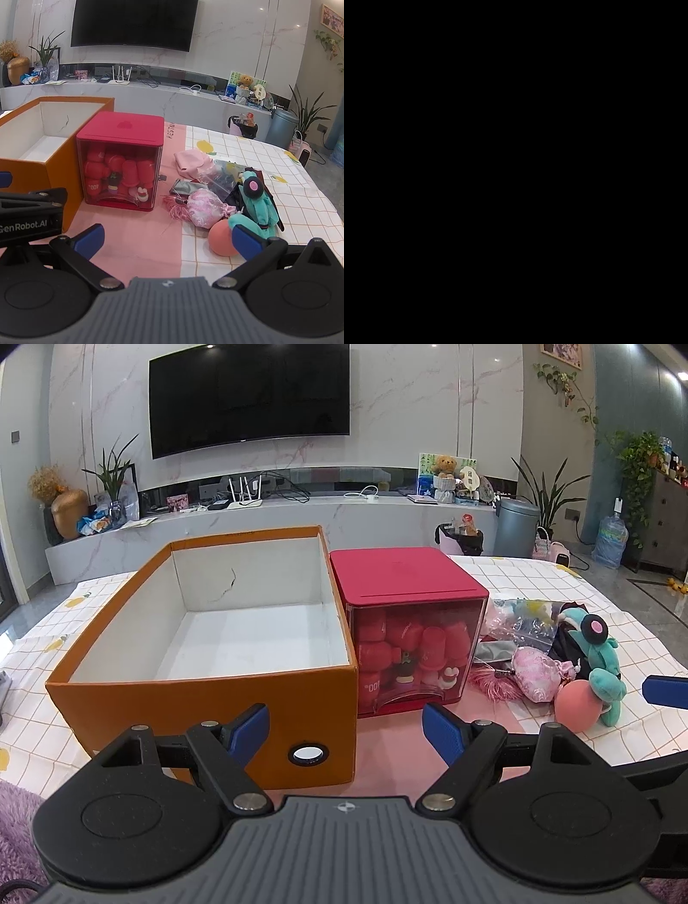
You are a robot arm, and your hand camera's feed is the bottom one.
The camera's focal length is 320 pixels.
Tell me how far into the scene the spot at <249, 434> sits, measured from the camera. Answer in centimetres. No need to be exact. 149 centimetres.
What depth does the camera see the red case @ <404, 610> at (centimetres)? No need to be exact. 24 centimetres.
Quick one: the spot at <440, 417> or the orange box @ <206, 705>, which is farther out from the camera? The spot at <440, 417>.
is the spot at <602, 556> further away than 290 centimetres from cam No.
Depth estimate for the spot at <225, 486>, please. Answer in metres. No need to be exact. 1.71 metres.
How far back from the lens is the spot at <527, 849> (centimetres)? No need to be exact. 4 centimetres.
